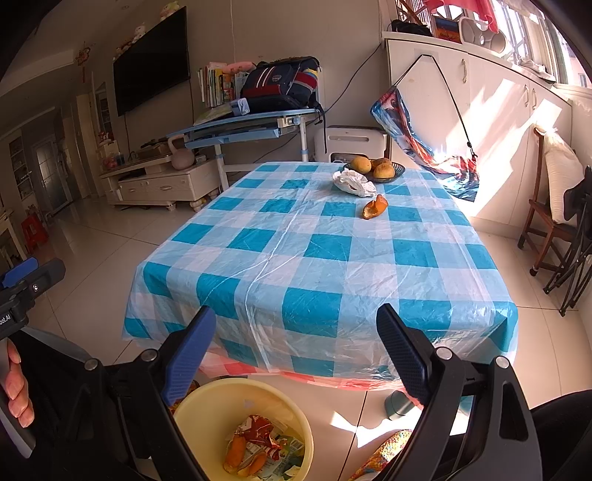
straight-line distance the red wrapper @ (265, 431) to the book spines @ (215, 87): 1602 millimetres.
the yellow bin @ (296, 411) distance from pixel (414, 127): 1106 millimetres.
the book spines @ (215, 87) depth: 1080 millimetres.
